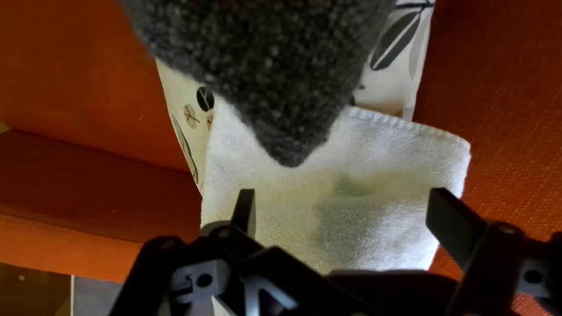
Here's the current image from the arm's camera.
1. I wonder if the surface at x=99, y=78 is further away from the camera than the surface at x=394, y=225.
Yes.
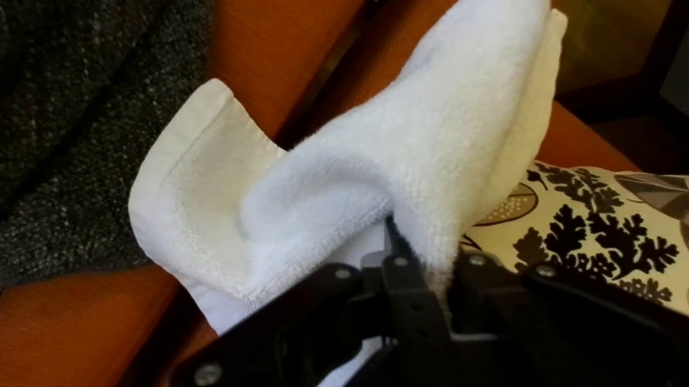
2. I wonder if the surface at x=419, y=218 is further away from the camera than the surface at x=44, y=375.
No.
